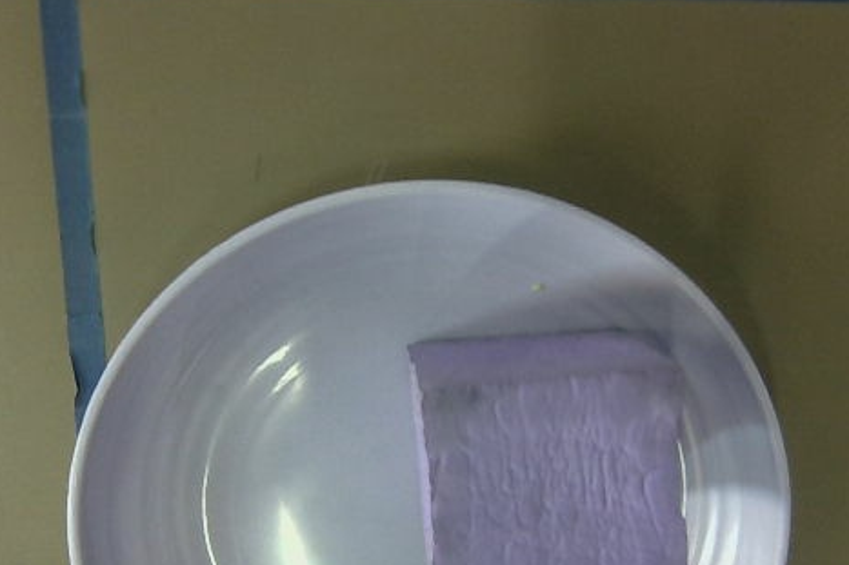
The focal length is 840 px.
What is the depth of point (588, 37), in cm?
22.8
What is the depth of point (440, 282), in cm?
23.6
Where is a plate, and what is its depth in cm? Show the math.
Pixel: (248, 522)
Edge pixels: (69, 501), (788, 501)
Size in pixels = 788 - 69 = 719 px
Real size ~ 19.8 cm
Distance = focal length * real size / size in pixels = 840 * 19.8 / 719 = 23.1 cm
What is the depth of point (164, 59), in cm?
22.6
